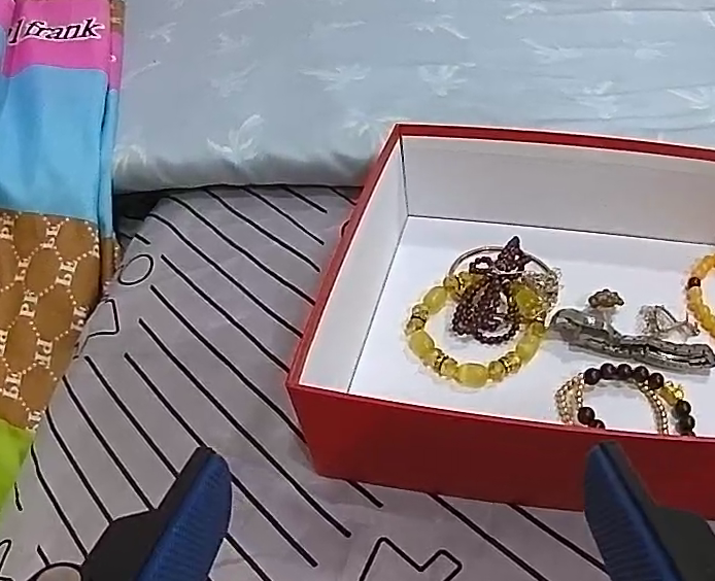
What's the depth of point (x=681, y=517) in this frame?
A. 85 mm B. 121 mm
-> A. 85 mm
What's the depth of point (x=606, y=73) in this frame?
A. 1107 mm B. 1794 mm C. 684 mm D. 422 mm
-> D. 422 mm
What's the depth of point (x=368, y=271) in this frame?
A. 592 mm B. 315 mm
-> B. 315 mm
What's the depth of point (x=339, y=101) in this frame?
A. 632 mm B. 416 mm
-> B. 416 mm
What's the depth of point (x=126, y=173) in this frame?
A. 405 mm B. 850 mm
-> A. 405 mm
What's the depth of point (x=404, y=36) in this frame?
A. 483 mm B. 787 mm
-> A. 483 mm
